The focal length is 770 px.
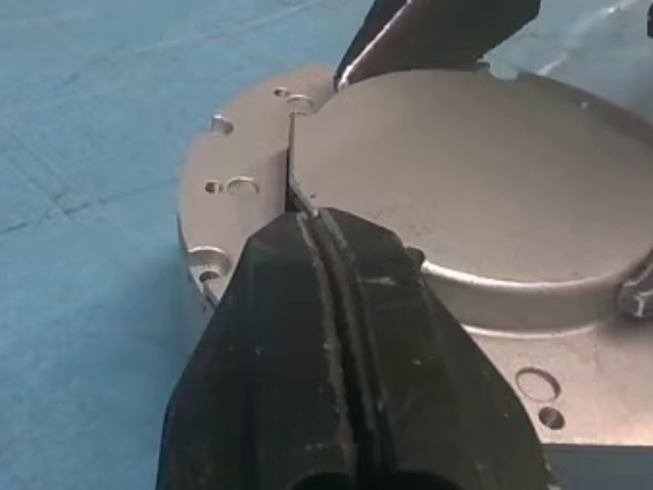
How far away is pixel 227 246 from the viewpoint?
11.7cm

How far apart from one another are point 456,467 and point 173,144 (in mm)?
143

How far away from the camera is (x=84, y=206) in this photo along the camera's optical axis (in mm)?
171

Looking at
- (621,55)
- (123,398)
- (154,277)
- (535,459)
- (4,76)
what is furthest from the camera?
(621,55)

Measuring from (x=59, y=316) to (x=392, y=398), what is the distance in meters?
0.101

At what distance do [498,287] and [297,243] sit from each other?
31 millimetres

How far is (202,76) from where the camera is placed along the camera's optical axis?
0.214m

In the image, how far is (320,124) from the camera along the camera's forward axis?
0.427 feet

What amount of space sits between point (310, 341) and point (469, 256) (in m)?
0.046

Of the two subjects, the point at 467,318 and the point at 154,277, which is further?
the point at 154,277

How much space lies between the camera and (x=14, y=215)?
16.5 cm

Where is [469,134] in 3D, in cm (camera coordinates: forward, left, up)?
(13.2, -2.4, 1.9)

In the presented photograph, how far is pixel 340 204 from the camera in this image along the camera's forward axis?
0.116 metres

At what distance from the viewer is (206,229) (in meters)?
0.120

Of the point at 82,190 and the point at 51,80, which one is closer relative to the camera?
the point at 82,190

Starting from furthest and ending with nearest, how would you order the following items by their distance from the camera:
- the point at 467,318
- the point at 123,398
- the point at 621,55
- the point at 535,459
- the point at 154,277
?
1. the point at 621,55
2. the point at 154,277
3. the point at 123,398
4. the point at 467,318
5. the point at 535,459

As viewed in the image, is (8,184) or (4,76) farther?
(4,76)

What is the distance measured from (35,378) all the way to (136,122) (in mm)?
81

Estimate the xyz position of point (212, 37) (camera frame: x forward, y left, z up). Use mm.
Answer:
(232, 35, 65)

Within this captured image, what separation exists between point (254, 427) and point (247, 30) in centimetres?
19.5

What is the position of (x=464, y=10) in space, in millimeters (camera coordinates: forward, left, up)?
(148, -26, 45)

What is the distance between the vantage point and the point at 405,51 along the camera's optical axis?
14.4cm

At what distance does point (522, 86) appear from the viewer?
0.145 meters
